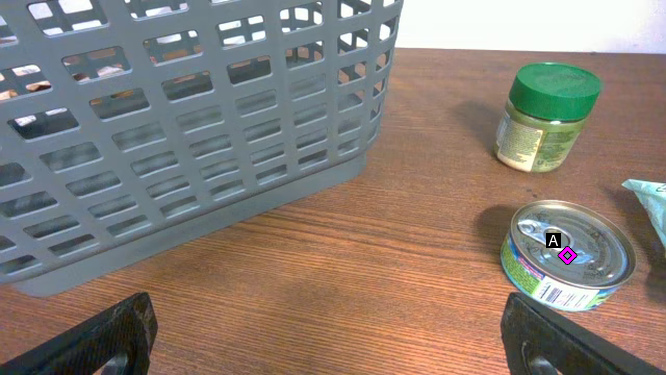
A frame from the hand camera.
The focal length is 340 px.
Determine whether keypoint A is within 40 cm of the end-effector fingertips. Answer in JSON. {"value": true}
